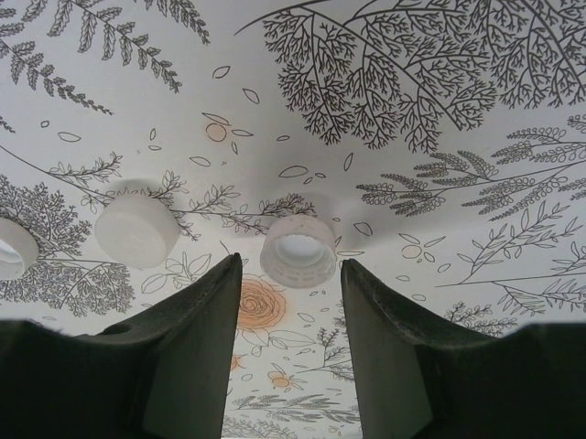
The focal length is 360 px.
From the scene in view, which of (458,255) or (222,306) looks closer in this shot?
(222,306)

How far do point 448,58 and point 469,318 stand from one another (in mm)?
125

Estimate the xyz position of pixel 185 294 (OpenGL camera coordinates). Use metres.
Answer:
(-0.030, -0.021, -0.100)

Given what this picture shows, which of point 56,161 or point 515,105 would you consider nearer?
point 515,105

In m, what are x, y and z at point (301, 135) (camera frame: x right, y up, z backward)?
(0.002, 0.030, -0.129)

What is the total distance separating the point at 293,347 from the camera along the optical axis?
20.2 centimetres

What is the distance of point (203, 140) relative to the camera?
0.134 metres

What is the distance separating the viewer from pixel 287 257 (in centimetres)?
15.5

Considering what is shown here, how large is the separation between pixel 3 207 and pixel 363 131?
0.532 feet

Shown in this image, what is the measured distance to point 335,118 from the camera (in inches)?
4.90

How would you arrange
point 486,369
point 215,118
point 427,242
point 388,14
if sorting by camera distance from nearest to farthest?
1. point 486,369
2. point 388,14
3. point 215,118
4. point 427,242

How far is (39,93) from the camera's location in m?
0.129

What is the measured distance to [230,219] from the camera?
0.154 meters

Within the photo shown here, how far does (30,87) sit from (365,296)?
136mm

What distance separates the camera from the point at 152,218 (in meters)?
0.147

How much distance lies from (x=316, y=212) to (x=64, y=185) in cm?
10.7

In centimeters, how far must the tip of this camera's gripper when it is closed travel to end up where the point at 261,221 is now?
2.2

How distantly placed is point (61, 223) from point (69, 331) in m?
0.086

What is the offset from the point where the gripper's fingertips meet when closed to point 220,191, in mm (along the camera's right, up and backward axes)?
(-29, 30, 3)

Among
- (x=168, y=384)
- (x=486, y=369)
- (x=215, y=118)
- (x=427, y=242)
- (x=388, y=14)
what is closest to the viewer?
(x=486, y=369)

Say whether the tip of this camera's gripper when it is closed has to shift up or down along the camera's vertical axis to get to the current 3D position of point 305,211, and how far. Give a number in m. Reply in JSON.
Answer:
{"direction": "up", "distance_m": 0.022}

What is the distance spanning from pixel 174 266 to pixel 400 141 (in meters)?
0.117

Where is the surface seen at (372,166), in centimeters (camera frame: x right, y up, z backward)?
(2.9, 1.9, -13.4)

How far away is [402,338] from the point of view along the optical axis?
66 mm

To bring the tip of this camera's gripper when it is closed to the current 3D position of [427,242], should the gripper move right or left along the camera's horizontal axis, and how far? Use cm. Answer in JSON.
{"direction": "right", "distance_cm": 5.8}

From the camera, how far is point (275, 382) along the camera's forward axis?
0.225 metres

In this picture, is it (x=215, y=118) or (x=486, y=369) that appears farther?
(x=215, y=118)
